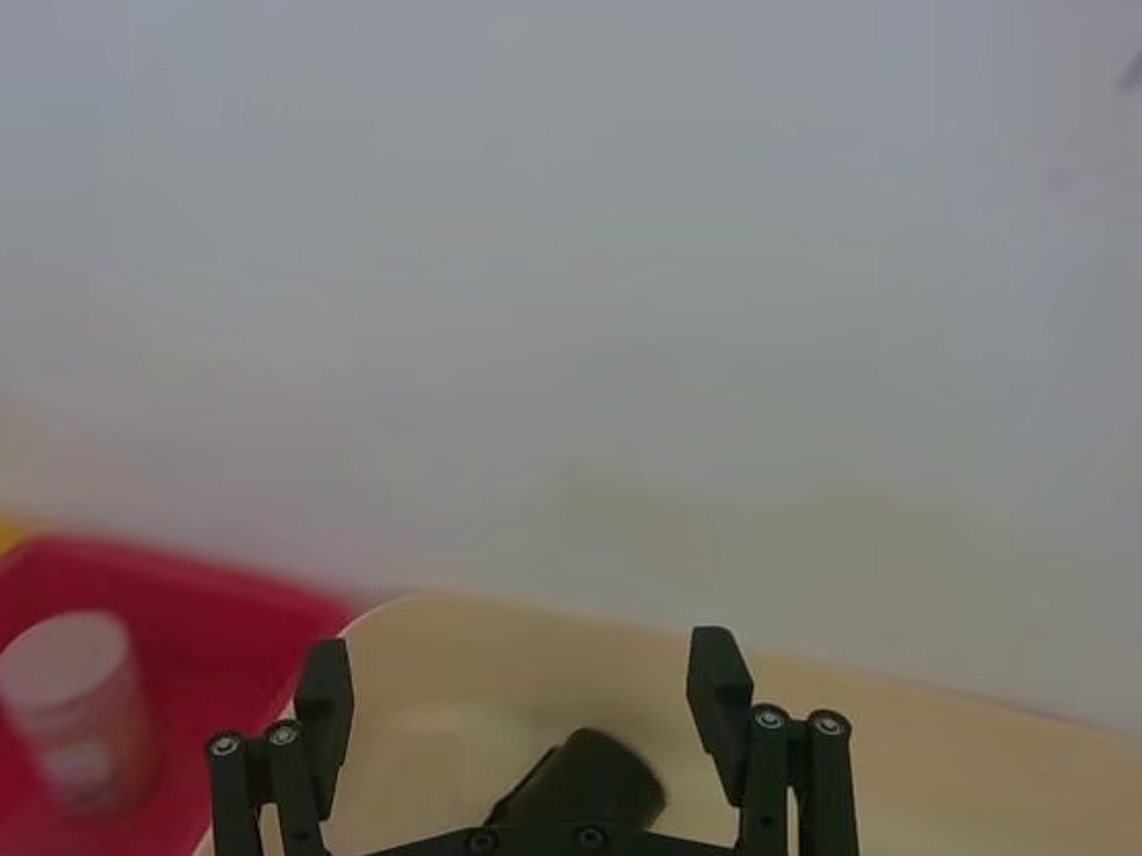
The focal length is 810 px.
What's the distance to the pink jar from the camera position?
Around 312 millimeters.
